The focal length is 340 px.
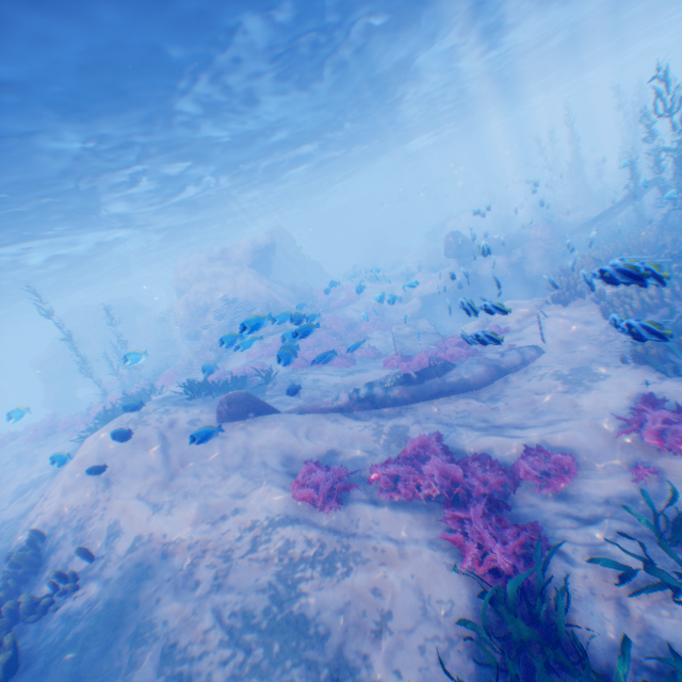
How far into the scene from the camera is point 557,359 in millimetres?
10352

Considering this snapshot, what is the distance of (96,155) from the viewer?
14.3m

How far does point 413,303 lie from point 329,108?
13.2 m

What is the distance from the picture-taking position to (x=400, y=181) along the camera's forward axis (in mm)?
74000

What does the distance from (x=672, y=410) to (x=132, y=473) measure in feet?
41.3

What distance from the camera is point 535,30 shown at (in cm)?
2091

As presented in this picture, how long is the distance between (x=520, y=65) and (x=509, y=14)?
1203 cm

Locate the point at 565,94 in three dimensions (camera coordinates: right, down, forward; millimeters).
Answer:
(32993, -36285, 50156)

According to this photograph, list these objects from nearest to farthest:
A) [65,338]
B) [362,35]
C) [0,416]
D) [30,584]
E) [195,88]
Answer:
1. [30,584]
2. [195,88]
3. [362,35]
4. [65,338]
5. [0,416]

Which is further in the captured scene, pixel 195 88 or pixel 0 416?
pixel 0 416

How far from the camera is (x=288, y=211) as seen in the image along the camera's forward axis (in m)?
50.4

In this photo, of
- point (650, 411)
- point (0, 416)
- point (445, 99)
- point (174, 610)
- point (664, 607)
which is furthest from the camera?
point (0, 416)

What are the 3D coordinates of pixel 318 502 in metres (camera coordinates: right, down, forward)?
(-0.49, 3.48, 7.36)

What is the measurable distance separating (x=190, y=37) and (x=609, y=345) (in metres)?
15.5

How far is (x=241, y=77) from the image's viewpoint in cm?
1316

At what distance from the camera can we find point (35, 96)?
9.94 meters

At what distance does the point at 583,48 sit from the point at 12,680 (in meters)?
47.2

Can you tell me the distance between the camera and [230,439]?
31.7 ft

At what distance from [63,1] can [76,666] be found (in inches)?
522

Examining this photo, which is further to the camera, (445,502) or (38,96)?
(38,96)

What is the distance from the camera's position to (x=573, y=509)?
593 centimetres

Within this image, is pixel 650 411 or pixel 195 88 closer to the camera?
pixel 650 411

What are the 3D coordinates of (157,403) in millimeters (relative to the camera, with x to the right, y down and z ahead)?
(-6406, 2172, 11883)
